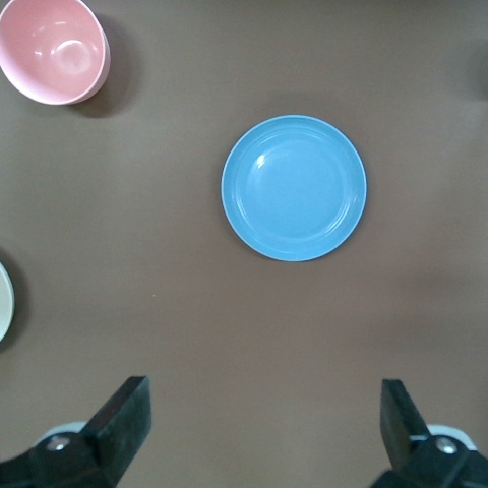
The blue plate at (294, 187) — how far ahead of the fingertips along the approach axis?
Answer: 40.6 cm.
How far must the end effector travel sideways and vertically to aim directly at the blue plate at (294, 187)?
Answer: That's 1.3 cm to the right and 9.5 cm up.
